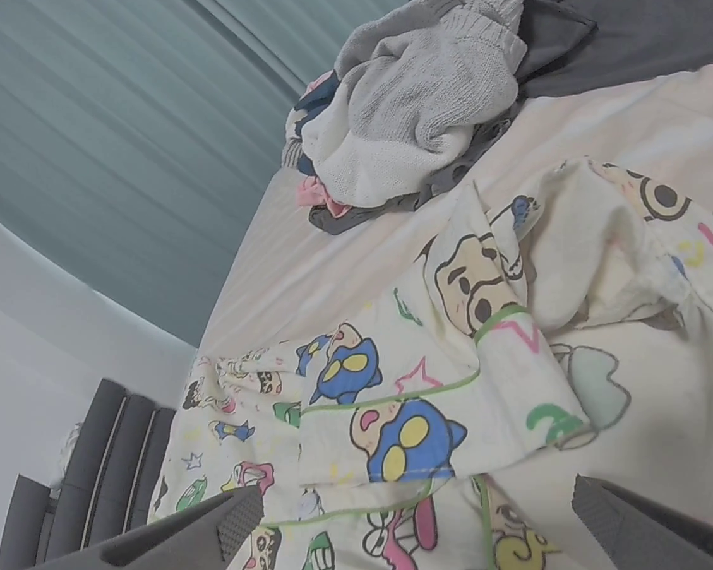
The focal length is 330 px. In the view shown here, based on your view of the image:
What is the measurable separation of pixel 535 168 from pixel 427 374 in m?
0.164

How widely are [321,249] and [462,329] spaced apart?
0.294m

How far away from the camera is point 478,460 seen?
0.333 feet

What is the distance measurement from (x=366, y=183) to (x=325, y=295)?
108 millimetres

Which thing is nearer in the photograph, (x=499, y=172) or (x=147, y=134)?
(x=499, y=172)

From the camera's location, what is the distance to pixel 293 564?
0.141 m

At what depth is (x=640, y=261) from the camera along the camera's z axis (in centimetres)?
8.1

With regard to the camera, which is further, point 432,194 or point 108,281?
point 108,281

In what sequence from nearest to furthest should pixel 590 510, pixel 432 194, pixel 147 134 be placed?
pixel 590 510
pixel 432 194
pixel 147 134

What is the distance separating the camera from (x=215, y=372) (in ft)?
1.281

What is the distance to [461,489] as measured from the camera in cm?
10.5

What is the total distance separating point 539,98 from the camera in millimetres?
251

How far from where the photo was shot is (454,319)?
118mm

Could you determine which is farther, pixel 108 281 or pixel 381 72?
pixel 108 281

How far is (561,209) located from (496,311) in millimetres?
43

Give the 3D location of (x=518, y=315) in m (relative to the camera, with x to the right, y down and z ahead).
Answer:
(0.049, 0.008, 0.091)

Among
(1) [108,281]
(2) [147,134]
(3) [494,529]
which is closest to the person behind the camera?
(3) [494,529]

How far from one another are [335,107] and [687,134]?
0.286 metres

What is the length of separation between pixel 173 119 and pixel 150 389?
141.9 centimetres

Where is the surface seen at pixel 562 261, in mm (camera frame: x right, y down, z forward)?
(71, -10, 100)

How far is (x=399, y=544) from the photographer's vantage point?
0.110 meters

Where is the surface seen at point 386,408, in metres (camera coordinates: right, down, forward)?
(0.013, 0.055, 0.140)

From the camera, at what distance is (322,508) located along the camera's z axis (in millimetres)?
148
